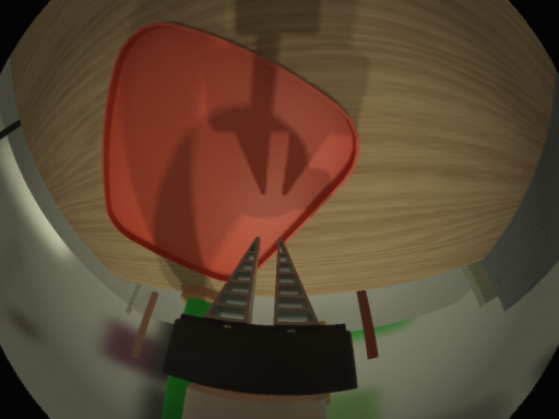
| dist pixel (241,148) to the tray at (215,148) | 2 cm |
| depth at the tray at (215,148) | 14 cm |
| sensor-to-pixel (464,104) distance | 10 cm |
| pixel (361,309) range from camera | 151 cm |
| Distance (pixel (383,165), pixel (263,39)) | 14 cm |
